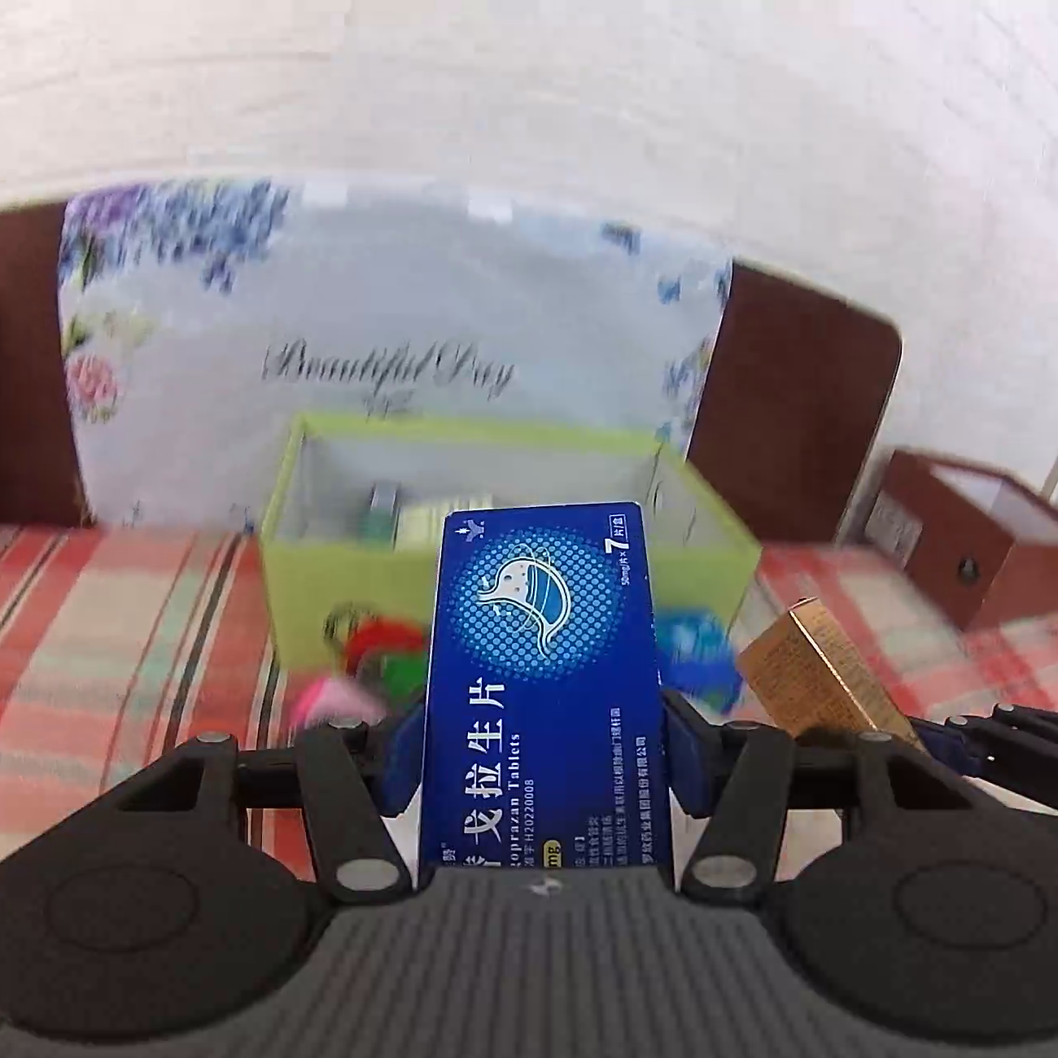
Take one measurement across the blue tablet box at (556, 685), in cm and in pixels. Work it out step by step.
Actual span ≈ 5.1 cm
Edge pixels: (428, 683), (658, 688)
Span in the image = √((658 − 428)² + (688 − 683)²) = 230 px
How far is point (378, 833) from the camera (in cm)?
6.8
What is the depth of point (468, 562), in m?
0.150
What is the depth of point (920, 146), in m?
0.375
